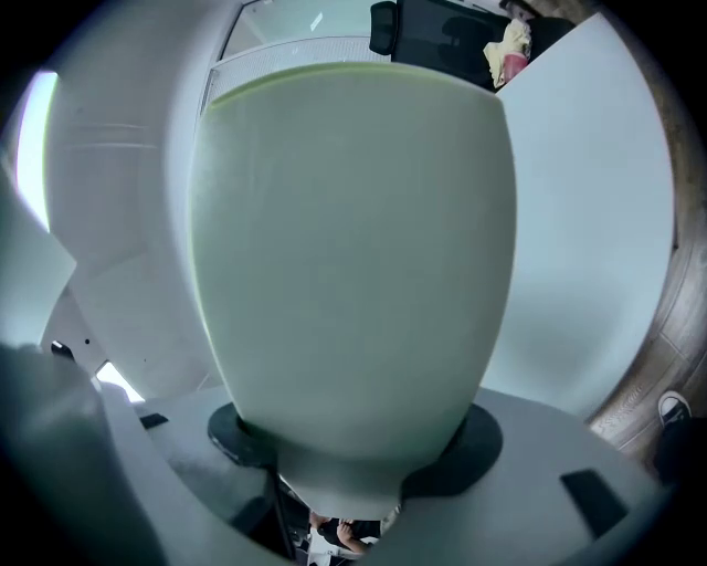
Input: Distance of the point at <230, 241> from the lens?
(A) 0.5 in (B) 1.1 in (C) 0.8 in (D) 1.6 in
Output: (D) 1.6 in
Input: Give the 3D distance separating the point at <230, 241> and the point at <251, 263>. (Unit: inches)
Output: 0.4 in
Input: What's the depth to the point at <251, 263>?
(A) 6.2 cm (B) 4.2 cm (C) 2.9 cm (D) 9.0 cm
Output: (B) 4.2 cm
